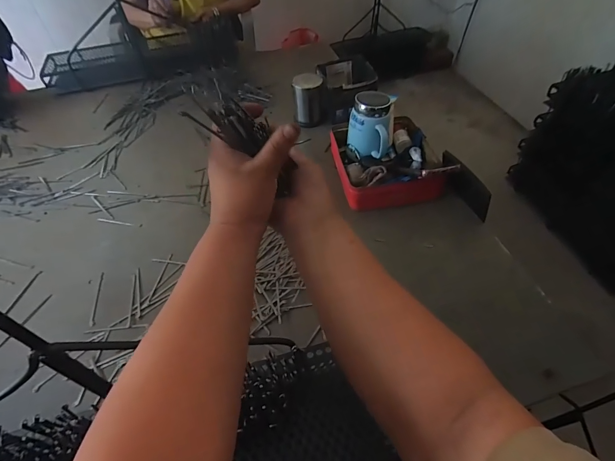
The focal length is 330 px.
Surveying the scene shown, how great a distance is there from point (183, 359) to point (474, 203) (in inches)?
23.57

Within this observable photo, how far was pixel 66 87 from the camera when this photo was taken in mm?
1080

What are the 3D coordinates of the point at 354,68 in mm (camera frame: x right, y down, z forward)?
(128, -442, 909)

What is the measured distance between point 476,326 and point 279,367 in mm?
339

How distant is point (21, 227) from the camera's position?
0.696 meters

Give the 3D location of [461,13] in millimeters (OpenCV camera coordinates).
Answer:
(799, -1124, 1723)

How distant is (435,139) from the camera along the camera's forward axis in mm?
1699

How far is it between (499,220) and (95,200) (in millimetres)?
1481

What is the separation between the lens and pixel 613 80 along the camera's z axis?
0.951 metres

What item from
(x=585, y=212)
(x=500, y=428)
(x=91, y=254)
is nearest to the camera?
(x=500, y=428)

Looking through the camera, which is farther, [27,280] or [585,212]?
[585,212]

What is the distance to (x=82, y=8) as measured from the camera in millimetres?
1520

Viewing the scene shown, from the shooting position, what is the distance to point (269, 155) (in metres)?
0.295

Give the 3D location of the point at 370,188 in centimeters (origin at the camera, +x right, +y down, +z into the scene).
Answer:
(12.2, -8.1, 64.8)

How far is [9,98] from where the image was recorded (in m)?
1.032

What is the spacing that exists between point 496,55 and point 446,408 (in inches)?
72.40

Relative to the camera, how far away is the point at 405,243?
647mm

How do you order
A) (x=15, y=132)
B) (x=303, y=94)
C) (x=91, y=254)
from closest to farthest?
(x=91, y=254) → (x=303, y=94) → (x=15, y=132)

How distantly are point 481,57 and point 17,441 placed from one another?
2.093 metres

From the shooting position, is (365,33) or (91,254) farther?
(365,33)

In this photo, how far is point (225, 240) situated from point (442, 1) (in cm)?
208.4

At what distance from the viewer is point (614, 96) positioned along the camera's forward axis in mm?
917

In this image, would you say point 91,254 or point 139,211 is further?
point 139,211
